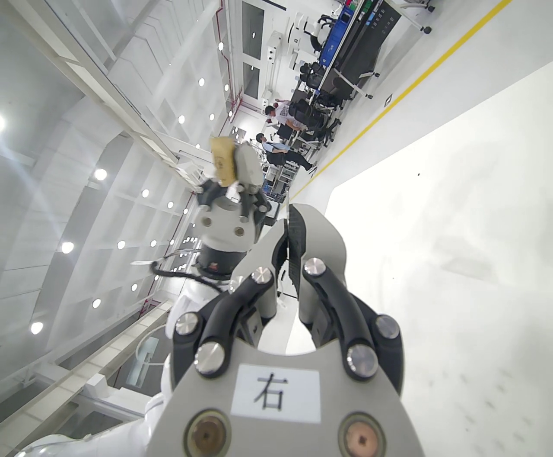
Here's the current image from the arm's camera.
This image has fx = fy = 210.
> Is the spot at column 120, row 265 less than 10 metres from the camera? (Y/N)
Y.
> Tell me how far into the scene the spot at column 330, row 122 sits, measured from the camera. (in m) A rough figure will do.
5.1
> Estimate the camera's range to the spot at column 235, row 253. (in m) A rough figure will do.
0.3
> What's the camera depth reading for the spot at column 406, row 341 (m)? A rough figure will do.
0.3
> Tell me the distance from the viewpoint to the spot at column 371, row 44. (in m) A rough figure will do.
2.9
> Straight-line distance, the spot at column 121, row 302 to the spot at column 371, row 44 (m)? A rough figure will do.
8.4
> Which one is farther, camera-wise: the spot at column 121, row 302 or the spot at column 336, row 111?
spot at column 121, row 302
